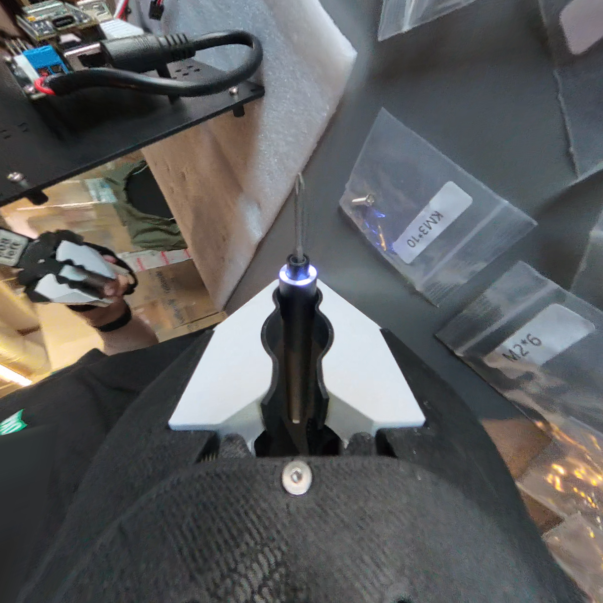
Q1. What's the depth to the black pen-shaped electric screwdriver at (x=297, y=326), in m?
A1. roughly 0.126 meters

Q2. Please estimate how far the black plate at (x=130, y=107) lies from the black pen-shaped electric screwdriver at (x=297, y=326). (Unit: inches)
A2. roughly 5.3 inches

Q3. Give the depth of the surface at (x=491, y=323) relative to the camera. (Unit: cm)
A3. roughly 8.4 centimeters

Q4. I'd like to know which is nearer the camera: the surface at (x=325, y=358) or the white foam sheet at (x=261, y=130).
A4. the surface at (x=325, y=358)

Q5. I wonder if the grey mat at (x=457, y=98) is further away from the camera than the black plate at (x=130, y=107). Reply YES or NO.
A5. NO

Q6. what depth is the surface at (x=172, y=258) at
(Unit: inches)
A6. roughly 107.5 inches

